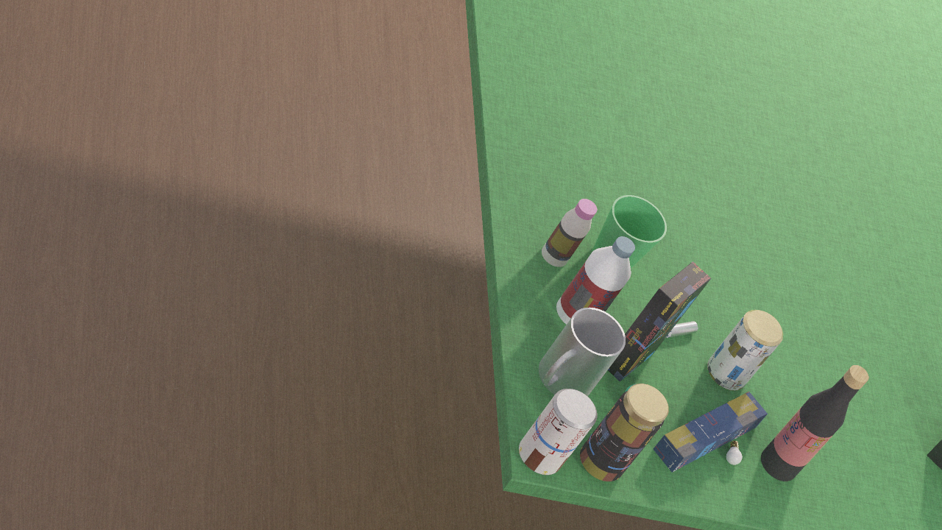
the bulb near x=734, y=453 z-depth (m): 3.20
lens-to-box near x=709, y=431 distance (m): 3.18
the bottle near x=812, y=427 distance from viewpoint (m): 3.14
viewer distance to point x=572, y=244 (m): 3.29
distance to point x=485, y=321 minus distance to the jar near x=624, y=432 (m): 1.23
depth of point x=592, y=285 (m): 3.19
